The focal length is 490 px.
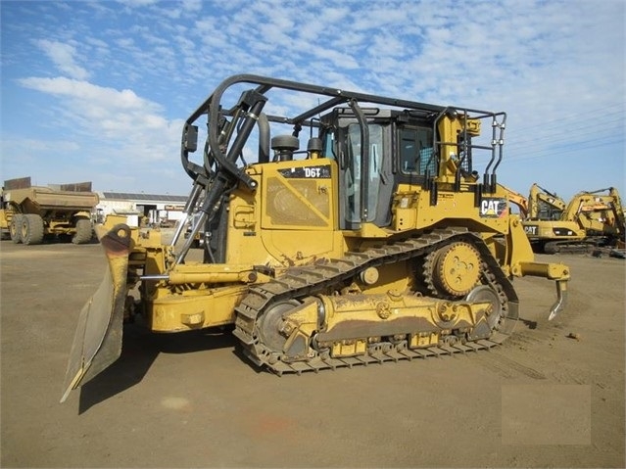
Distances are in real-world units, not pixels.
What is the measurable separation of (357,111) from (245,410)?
11.8ft

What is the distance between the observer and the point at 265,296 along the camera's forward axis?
5.18 m

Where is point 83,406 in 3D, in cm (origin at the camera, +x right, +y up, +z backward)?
(-203, -153, -435)

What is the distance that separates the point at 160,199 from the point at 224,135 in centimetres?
6615

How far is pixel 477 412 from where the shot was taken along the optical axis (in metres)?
4.39

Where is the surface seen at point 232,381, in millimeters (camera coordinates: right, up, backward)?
(-826, -1511, -5043)

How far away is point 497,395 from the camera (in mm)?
4836

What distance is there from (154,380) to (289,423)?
5.63 ft

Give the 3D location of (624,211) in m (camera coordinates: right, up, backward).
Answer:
(16.30, 1.18, -25.66)

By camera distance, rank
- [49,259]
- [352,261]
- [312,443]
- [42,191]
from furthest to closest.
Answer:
1. [42,191]
2. [49,259]
3. [352,261]
4. [312,443]

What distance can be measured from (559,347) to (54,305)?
8.25m

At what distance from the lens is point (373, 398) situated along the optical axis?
4648mm

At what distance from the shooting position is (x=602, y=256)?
22.2m

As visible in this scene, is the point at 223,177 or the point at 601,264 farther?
the point at 601,264

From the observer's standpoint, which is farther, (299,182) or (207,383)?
(299,182)

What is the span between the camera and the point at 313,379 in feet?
16.9

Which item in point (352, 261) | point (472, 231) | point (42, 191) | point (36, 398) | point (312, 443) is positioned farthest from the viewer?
point (42, 191)

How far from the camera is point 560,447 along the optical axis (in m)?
3.81

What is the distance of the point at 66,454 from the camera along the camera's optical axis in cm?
353

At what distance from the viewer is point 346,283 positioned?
6172 millimetres

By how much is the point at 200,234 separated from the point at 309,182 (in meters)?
1.53

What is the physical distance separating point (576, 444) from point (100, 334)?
4145 millimetres

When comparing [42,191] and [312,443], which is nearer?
[312,443]
